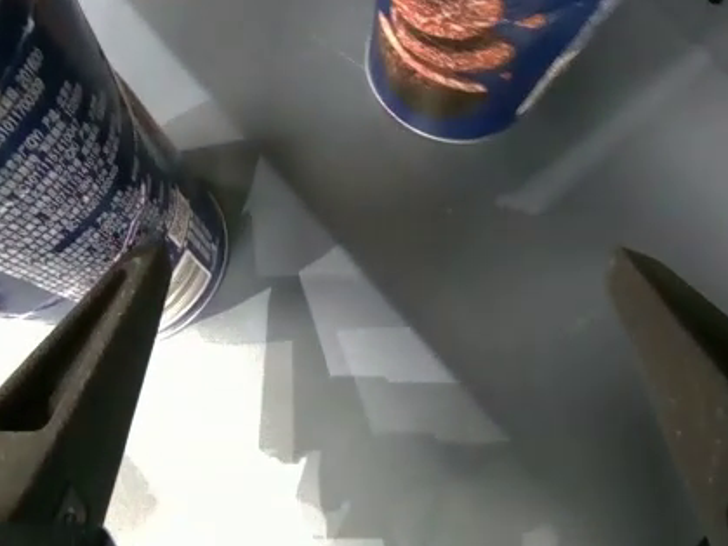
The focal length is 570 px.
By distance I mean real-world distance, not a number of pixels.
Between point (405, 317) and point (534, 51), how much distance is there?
0.091 metres

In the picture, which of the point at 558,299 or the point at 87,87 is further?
the point at 558,299

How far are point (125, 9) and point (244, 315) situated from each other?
138 mm

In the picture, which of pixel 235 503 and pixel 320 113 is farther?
pixel 320 113

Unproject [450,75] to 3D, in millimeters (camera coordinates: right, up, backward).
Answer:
(26, 59, -171)

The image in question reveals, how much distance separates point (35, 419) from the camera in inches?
3.14

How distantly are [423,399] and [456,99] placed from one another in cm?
9.8

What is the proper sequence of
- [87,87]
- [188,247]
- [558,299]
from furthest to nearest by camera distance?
[558,299]
[188,247]
[87,87]

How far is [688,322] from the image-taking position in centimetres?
9.4

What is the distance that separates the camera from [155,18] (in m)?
0.227

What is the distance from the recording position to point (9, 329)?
185mm

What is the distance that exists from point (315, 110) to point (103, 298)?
138 mm

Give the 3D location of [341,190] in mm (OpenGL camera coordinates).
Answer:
(-8, 30, -207)

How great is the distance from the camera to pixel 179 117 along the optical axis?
0.699 feet

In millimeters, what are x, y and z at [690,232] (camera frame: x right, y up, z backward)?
(120, 15, -210)

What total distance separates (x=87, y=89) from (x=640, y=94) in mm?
205

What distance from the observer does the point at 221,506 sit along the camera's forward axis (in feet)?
0.573

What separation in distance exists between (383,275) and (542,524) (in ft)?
0.311

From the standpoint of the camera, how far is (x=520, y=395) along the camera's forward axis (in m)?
0.190

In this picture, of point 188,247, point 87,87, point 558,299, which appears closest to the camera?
point 87,87

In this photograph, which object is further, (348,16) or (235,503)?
(348,16)

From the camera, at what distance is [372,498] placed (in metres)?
0.178

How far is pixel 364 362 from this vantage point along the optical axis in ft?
0.621
